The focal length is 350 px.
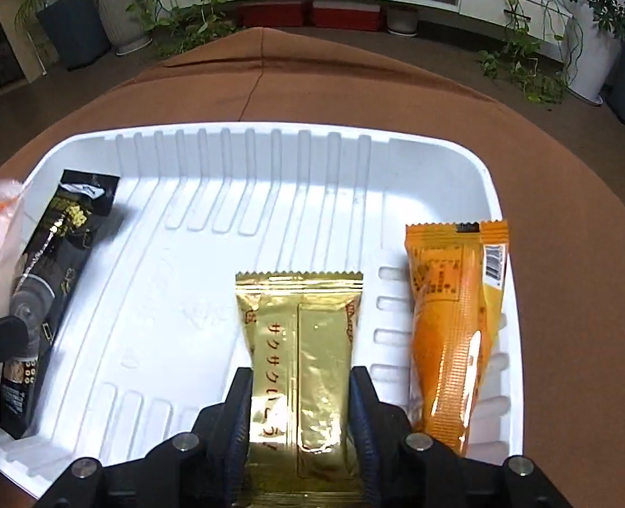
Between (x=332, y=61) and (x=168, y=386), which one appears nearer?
(x=168, y=386)

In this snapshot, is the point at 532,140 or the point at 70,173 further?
the point at 532,140

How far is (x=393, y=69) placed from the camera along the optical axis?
0.256m

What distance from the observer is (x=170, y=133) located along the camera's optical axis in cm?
18.0

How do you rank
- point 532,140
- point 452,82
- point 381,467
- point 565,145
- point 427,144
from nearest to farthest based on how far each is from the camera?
point 381,467 → point 427,144 → point 532,140 → point 452,82 → point 565,145

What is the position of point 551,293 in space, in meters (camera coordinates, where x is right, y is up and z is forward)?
(0.121, -0.016, 0.145)

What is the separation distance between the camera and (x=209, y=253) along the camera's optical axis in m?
0.163

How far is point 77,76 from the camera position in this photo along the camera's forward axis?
5.106 ft

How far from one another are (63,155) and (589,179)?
14.88 inches

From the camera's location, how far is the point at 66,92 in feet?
4.717

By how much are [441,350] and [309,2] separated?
186.4 cm

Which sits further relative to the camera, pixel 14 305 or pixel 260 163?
pixel 260 163

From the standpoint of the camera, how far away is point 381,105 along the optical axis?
0.772 ft

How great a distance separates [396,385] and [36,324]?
0.164 m

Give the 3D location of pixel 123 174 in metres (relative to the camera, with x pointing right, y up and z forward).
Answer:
(-0.121, 0.054, 0.197)

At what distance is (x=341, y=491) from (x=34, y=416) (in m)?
0.143

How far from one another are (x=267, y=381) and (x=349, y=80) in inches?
9.45

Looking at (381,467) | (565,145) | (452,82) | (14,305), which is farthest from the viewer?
(565,145)

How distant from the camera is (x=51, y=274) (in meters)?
0.135

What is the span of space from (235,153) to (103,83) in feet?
5.853

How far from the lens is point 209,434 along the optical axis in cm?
7.5

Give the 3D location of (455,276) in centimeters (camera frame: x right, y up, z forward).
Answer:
(5.1, -0.7, 11.7)

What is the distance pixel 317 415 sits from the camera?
0.330 ft
